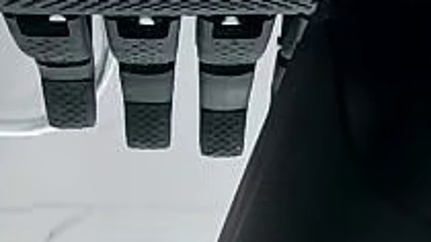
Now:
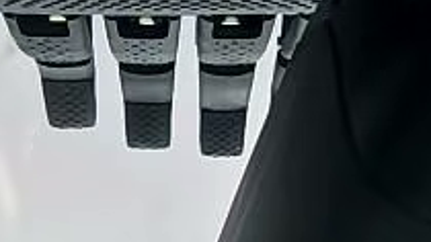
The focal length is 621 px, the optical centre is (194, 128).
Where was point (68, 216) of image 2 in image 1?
out of view
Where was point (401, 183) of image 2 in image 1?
on the gripper
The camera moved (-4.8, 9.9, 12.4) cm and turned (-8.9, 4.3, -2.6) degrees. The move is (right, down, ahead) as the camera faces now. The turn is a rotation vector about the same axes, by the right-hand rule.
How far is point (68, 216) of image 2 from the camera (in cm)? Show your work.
In image 1: out of view, so can't triangulate
Depth by eye ≈ 84.2 cm
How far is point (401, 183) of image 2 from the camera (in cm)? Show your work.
In image 1: it moves with the camera, so can't triangulate
Depth by eye ≈ 5.0 cm
